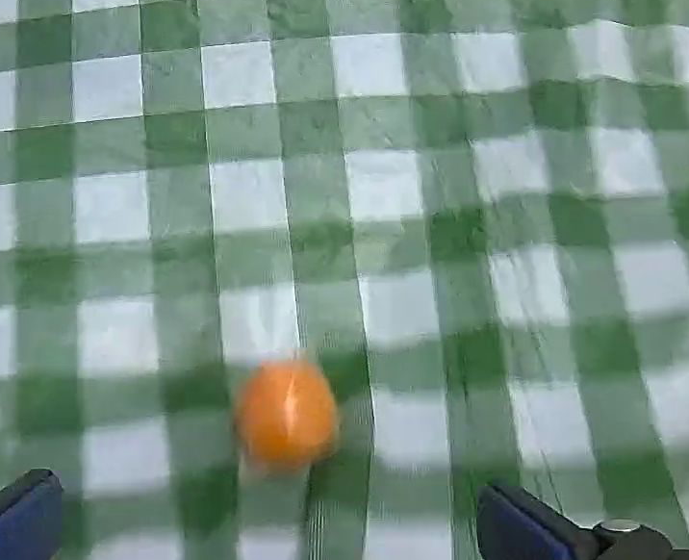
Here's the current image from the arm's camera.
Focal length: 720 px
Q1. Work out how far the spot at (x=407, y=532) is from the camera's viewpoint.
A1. 22.3cm, roughly.

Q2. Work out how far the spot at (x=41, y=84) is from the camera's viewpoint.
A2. 29.6cm, roughly.

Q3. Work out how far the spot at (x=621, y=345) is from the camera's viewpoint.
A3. 26.6cm, roughly.

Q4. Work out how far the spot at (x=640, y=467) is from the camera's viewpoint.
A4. 23.5cm, roughly.

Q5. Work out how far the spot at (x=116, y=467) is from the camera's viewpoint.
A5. 23.8cm, roughly.

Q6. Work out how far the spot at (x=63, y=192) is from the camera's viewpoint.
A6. 29.3cm, roughly.

